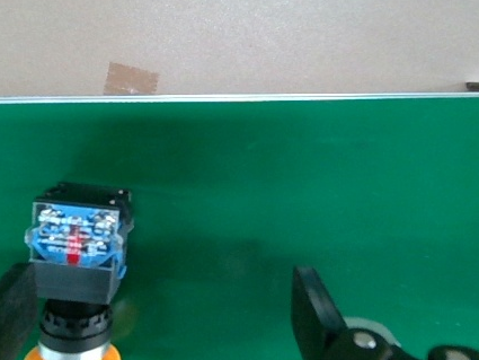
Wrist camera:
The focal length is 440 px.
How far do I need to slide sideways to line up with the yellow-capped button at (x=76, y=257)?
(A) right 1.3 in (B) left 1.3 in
B
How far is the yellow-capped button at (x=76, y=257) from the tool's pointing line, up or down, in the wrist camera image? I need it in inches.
up 0.4 in
